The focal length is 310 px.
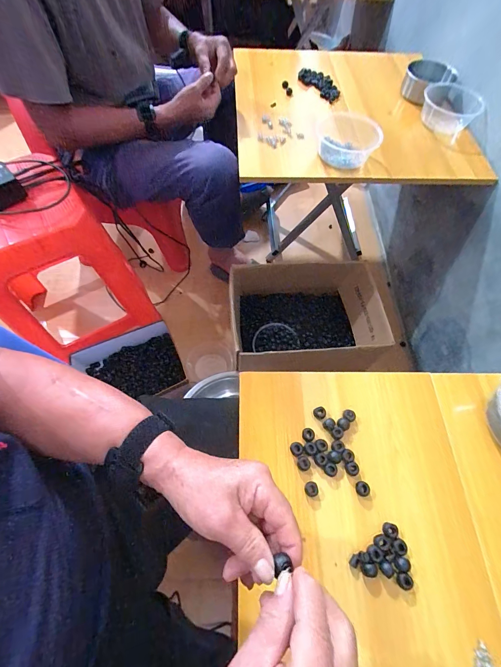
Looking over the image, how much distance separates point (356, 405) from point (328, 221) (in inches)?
42.83

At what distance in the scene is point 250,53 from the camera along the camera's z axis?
97.4 centimetres

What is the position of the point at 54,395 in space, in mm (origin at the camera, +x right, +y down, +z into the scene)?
(-184, 58, 287)

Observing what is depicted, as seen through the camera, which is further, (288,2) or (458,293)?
(288,2)

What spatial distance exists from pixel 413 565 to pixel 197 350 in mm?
857

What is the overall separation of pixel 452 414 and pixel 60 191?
918mm

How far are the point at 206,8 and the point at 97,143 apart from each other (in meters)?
1.69

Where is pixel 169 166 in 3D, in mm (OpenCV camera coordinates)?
(-205, -423, 778)

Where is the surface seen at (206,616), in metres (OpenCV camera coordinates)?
(-0.056, 0.361, 0.391)

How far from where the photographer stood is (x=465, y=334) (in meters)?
0.81

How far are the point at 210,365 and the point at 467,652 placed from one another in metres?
0.85

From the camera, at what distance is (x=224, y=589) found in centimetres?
41.4

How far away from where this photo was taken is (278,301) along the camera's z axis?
106.9 cm

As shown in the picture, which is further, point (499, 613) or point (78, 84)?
point (78, 84)

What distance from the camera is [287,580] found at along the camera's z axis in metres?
0.22

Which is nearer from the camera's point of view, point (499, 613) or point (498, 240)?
point (499, 613)

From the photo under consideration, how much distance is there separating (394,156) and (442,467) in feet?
2.75

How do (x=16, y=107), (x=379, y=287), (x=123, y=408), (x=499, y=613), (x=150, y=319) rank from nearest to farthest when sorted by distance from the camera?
1. (x=123, y=408)
2. (x=499, y=613)
3. (x=16, y=107)
4. (x=150, y=319)
5. (x=379, y=287)

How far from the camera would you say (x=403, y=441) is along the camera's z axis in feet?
1.42

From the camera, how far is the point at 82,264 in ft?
4.34

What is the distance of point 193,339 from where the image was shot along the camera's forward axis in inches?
44.77

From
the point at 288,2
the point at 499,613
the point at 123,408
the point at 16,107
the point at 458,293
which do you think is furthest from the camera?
the point at 288,2

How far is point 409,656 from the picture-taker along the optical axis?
32.7cm
